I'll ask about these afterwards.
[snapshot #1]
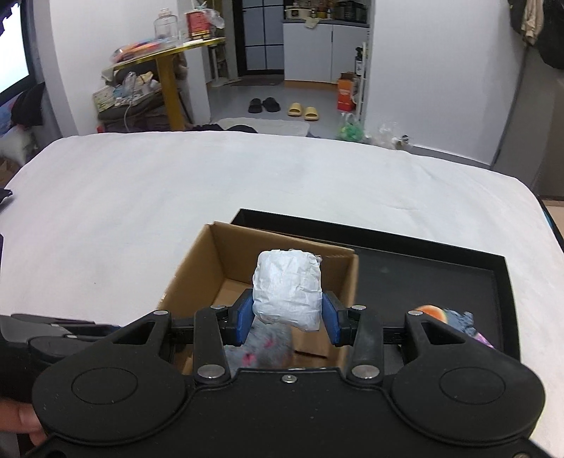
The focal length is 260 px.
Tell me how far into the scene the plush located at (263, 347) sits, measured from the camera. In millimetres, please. Its depth is about 208 millimetres.
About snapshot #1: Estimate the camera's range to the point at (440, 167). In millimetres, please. Maybe 543 millimetres.
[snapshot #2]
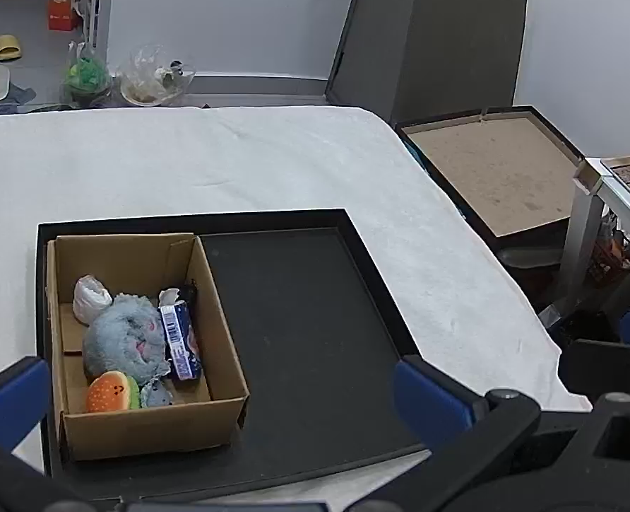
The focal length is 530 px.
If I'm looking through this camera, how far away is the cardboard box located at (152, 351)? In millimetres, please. 470 millimetres, roughly.
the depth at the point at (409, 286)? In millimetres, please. Looks like 723 millimetres.
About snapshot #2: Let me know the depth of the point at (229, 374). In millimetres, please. Approximately 465 millimetres.
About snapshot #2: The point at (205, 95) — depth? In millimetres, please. About 1892 millimetres from the camera.
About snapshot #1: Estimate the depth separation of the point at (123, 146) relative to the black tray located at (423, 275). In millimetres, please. The gap is 346 millimetres.
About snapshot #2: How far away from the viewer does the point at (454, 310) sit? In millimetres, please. About 708 millimetres.
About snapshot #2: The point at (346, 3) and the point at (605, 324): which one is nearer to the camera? Looks like the point at (605, 324).
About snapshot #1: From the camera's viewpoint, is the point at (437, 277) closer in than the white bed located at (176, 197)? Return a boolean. True
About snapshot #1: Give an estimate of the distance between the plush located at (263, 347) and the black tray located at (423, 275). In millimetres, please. It comes to 246 millimetres.
